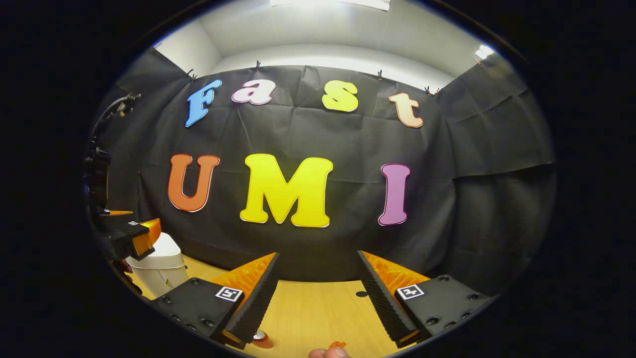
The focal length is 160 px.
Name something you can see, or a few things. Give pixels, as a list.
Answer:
- pop can (261,339)
- wooden table (318,308)
- small orange scrap (338,344)
- bin (160,268)

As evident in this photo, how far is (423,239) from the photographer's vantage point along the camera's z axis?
0.68 metres

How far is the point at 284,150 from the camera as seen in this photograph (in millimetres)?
664

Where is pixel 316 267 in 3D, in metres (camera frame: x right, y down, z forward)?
(-0.015, 0.431, 0.629)

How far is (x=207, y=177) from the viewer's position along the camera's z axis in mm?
596

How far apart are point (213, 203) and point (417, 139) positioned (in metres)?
1.12

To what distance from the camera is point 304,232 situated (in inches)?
24.26

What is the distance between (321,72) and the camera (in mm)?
775

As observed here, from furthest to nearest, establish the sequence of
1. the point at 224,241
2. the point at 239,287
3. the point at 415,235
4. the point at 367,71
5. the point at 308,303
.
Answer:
1. the point at 367,71
2. the point at 415,235
3. the point at 224,241
4. the point at 308,303
5. the point at 239,287

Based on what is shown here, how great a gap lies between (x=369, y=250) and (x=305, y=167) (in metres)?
0.52

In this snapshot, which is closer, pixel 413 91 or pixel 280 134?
pixel 280 134

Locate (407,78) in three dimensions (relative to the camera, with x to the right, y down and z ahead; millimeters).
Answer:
(711, -965, 882)

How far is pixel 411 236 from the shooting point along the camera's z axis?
26.85 inches

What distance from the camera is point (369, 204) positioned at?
0.67m

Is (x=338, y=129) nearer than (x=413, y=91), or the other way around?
(x=338, y=129)

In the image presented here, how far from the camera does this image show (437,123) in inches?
31.18

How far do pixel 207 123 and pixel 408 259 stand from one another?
1344mm

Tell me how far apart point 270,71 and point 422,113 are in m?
1.02
